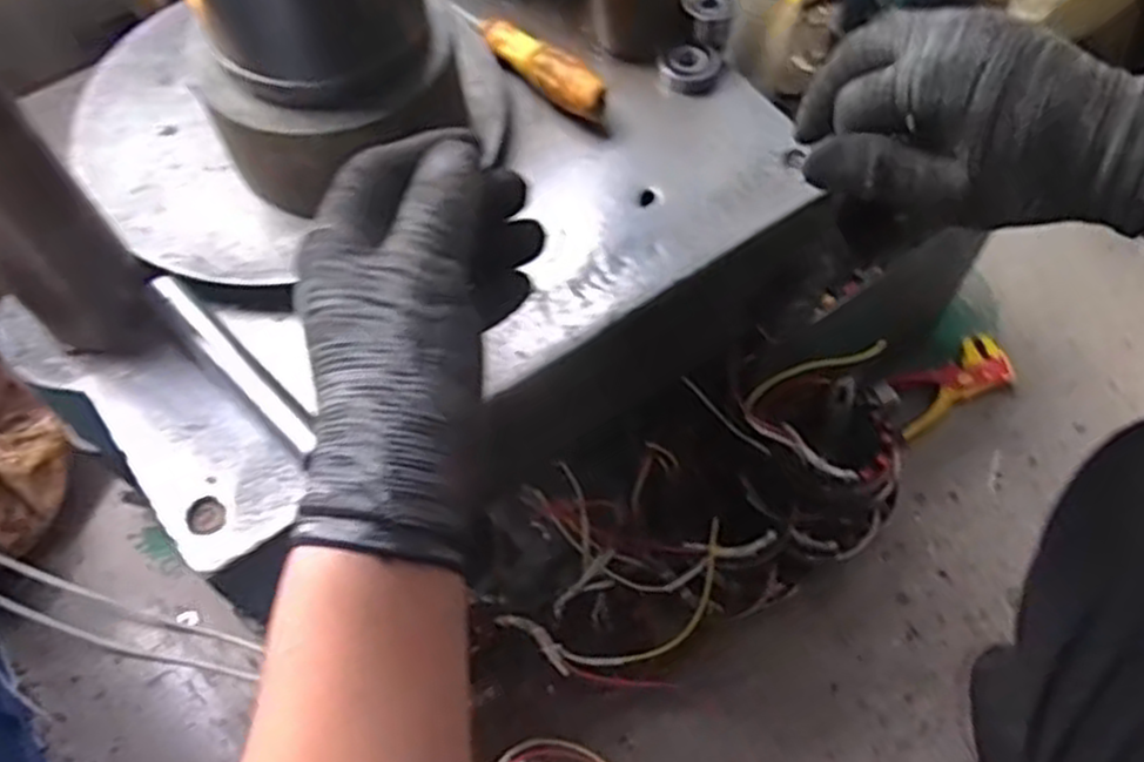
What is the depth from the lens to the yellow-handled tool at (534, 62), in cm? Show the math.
Edge pixels: (466, 13), (601, 122)
True size across the view ≈ 11.5 cm
Size in pixels = √((601 - 466)² + (122 - 13)²) = 174 px
Focal length ≈ 880 px
Distance = focal length × true size / size in pixels = 880 × 11.5 / 174 = 58.2 cm
